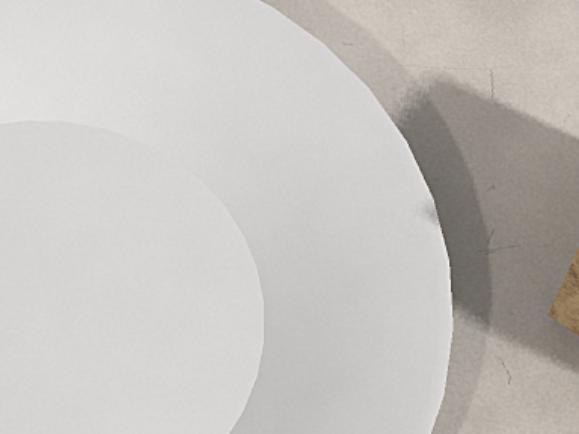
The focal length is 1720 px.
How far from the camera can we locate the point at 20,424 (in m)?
0.327

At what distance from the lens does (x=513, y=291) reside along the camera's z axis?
0.352 metres

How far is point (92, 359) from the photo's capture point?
0.334m

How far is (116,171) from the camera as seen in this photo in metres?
0.355

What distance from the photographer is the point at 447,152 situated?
1.205 ft

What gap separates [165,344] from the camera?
33.7cm

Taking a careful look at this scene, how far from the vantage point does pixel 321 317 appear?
1.102ft
